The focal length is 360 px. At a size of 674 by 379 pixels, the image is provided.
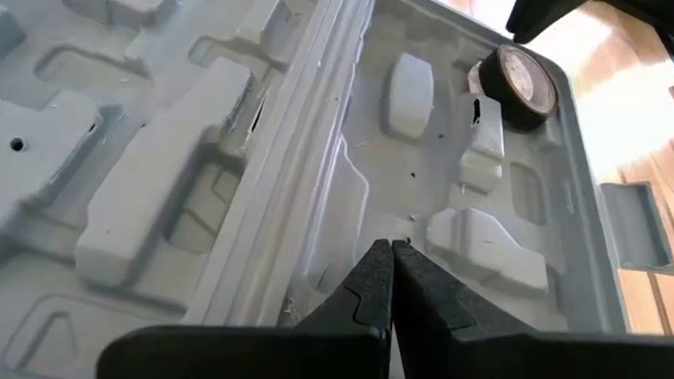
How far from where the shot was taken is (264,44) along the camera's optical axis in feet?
0.485

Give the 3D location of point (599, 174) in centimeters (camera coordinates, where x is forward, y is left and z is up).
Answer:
(20.3, -15.2, 0.9)

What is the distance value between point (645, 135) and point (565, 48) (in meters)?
0.084

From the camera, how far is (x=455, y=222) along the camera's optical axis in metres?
0.137

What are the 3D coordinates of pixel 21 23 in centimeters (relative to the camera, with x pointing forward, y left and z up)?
(12.4, 10.6, 5.6)

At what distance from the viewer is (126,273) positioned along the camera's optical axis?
0.313 ft

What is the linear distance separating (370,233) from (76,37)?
12.6 centimetres

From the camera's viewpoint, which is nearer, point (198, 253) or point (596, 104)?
point (198, 253)

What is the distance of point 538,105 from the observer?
174mm

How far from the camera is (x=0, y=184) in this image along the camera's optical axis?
3.77 inches

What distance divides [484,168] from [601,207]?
5.4cm

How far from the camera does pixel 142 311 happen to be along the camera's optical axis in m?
0.098

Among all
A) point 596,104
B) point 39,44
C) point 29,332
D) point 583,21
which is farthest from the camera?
point 583,21

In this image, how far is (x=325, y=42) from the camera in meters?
0.144

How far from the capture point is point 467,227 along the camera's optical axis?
5.25 inches

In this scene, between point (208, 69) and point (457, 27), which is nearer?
point (208, 69)

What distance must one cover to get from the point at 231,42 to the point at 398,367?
134 mm

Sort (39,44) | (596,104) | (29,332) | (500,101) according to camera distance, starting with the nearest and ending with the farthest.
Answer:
(29,332)
(39,44)
(500,101)
(596,104)

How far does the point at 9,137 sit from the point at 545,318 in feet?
0.607

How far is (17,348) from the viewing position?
86 millimetres

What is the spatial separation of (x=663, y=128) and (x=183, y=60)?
32.5 centimetres

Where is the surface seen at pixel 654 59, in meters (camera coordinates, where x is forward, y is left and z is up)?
(0.319, -0.289, 0.118)
